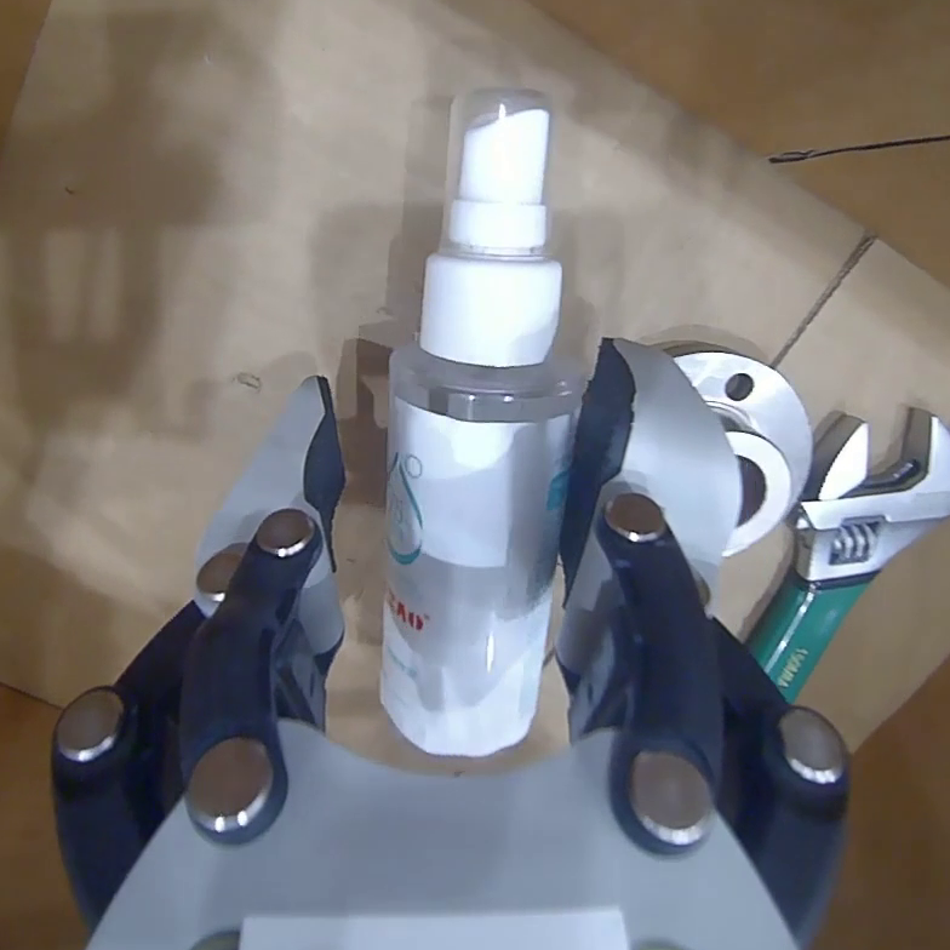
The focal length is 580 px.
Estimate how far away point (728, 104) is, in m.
0.109
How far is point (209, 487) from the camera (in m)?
0.146
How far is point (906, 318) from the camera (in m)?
0.138
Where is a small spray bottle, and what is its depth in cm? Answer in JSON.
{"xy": [481, 411], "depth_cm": 9.4}
